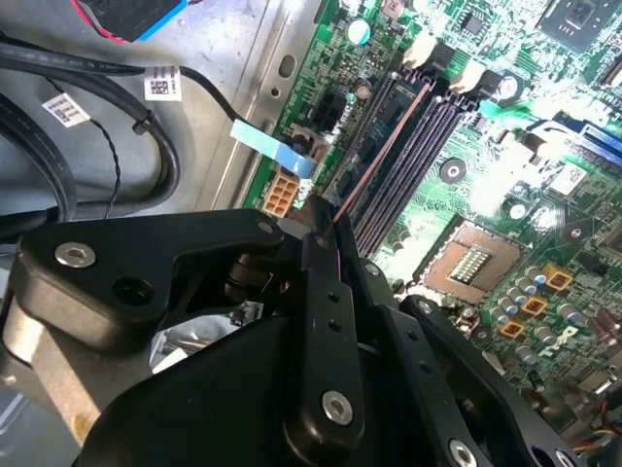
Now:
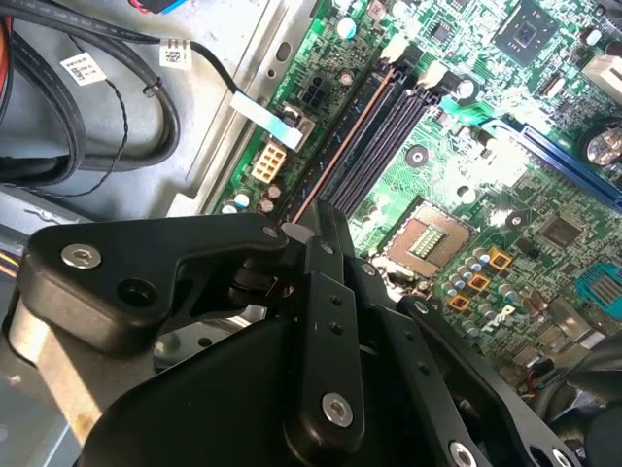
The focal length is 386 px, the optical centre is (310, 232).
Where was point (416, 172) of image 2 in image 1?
[453, 189]
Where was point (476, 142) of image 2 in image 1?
[523, 148]
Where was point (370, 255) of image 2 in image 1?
[405, 284]
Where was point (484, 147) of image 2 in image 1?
[533, 153]
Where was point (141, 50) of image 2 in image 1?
[126, 82]
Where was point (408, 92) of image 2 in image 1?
[438, 99]
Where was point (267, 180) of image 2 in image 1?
[281, 214]
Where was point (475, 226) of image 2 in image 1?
[526, 242]
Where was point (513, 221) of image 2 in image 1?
[572, 233]
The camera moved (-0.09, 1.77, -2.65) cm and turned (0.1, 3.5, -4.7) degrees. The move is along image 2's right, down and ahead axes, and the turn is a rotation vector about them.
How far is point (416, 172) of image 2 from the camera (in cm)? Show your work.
Match in image 1: (453, 189)
Lens distortion: small
Without the rotation = (453, 189) rotated by (-0.1, -3.5, 4.7) degrees = (430, 201)
Disparity in y = 201 - 172 = 29 px
Pixels from centre = 201 - 232 = -31 px
Depth = (focal length × move down - pixels from centre × move ahead) / disparity = (386 × 1.77 - (-31) × (-2.65)) / 29 = (683.22 - 82.15) / 29 = 601.07 / 29 = 20.7 cm
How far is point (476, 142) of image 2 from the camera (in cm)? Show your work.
Match in image 1: (523, 148)
Lens distortion: small
Without the rotation = (523, 148) rotated by (-0.1, -3.5, 4.7) degrees = (499, 168)
Disparity in y = 168 - 142 = 26 px
Pixels from centre = 168 - 232 = -64 px
Depth = (focal length × move down - pixels from centre × move ahead) / disparity = (386 × 1.77 - (-64) × (-2.65)) / 26 = (683.22 - 169.6) / 26 = 513.62 / 26 = 19.8 cm
